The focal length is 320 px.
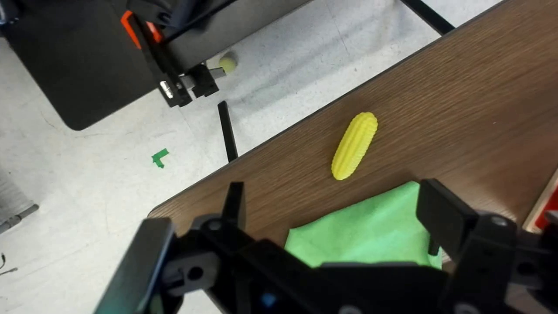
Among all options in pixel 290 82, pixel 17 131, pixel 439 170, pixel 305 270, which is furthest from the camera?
pixel 17 131

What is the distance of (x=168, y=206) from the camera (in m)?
0.48

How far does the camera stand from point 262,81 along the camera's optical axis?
46.01 inches

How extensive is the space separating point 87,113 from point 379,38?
965mm

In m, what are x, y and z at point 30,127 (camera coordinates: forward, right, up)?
(1.248, -0.972, 0.118)

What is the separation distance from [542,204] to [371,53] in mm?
787

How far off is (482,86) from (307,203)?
0.27 meters

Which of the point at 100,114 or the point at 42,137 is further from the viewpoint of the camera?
the point at 42,137

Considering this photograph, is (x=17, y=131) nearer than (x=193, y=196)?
No

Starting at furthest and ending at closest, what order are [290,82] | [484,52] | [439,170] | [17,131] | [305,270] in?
[17,131]
[290,82]
[439,170]
[484,52]
[305,270]

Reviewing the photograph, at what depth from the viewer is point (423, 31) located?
107.5 centimetres

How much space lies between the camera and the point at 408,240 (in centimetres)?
44.5

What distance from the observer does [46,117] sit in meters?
1.23

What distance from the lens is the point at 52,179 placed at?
1326mm

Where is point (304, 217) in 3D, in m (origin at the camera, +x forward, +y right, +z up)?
(0.473, 0.037, -0.088)

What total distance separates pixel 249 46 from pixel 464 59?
0.85m

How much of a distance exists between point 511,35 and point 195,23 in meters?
0.37

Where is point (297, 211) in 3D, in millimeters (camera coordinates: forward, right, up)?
(471, 27, -79)

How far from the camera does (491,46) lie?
389 mm

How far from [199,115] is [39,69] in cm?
81.8

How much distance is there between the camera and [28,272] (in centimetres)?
150.6

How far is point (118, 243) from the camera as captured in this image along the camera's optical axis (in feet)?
4.71

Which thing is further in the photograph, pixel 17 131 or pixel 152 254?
pixel 17 131
